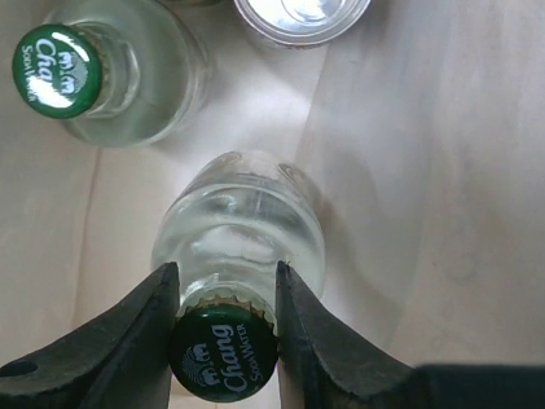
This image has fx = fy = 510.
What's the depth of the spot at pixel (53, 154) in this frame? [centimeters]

It's 25.8cm away.

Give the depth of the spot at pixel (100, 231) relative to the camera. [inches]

That's 13.0in.

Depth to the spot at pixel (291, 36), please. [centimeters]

Approximately 17.8cm.

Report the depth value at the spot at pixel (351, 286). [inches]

Close to 8.9in.

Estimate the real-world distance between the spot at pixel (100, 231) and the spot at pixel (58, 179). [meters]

It's about 0.068m.

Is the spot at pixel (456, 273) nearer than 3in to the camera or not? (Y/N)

N

